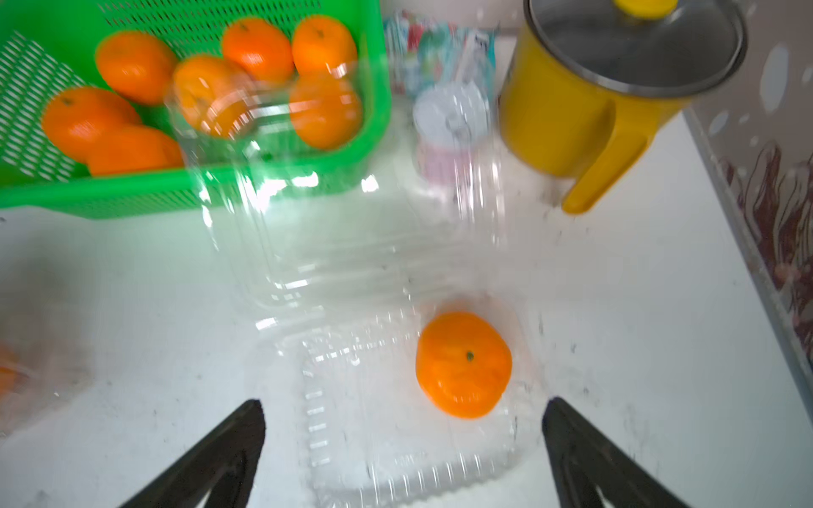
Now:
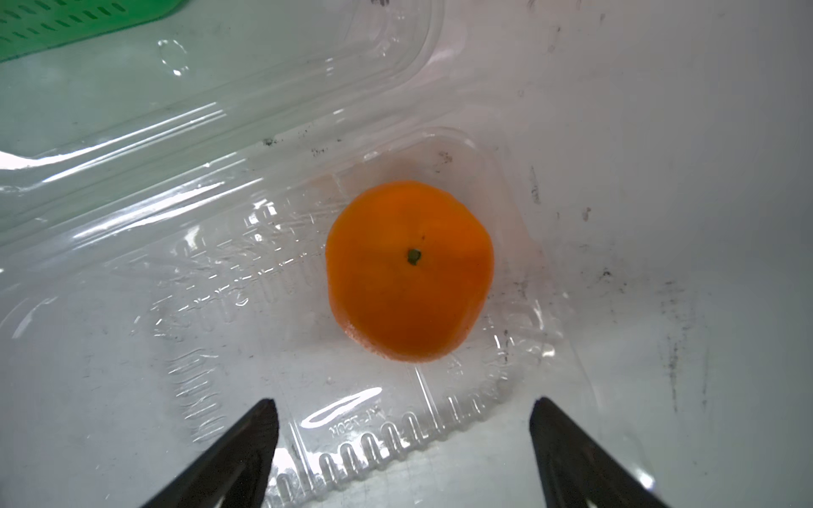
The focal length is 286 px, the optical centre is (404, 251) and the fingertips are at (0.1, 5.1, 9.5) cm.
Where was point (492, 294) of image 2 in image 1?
[509, 389]
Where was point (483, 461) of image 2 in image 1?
out of view
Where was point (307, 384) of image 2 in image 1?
[383, 426]
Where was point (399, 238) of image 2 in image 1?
[462, 345]
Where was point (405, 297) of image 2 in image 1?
[462, 378]
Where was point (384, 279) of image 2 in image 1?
[453, 365]
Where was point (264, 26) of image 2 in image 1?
[395, 205]
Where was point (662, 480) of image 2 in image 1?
out of view
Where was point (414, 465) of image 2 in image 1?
[446, 502]
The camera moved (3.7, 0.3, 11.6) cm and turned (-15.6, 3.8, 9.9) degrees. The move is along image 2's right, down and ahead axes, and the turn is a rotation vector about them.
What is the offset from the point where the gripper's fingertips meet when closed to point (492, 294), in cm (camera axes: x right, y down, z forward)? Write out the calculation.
Same point in image 1: (509, 389)
Lens distortion: small
Without the rotation = (509, 389) rotated by (15.6, -3.8, -9.9) degrees = (494, 285)
Disparity in y = 285 − 294 = -9 px, too small to triangulate
Depth by eye ≈ 16.3 cm
Right of the camera ≈ 5.1 cm
Down from the camera ≈ 2.3 cm
From the fingertips = (right, down, depth) − fingertips = (5.1, 2.3, 16.3) − (0.1, 5.1, 9.5) = (5.0, -2.8, 6.8) cm
Between the fingers? no
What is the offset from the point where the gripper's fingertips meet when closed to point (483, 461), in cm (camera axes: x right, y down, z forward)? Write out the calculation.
Same point in image 1: out of view, so can't triangulate
Depth by eye ≈ 15.6 cm
Right of the camera ≈ 4.3 cm
Down from the camera ≈ 10.8 cm
From the fingertips = (right, down, depth) − fingertips = (4.3, 10.8, 15.6) − (0.1, 5.1, 9.5) = (4.2, 5.7, 6.1) cm
Between the fingers? no
